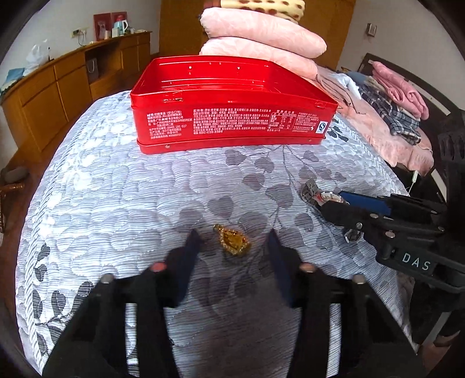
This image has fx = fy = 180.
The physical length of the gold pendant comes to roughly 1 in.
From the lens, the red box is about 6 in away.
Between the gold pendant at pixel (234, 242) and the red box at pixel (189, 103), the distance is 5 in.
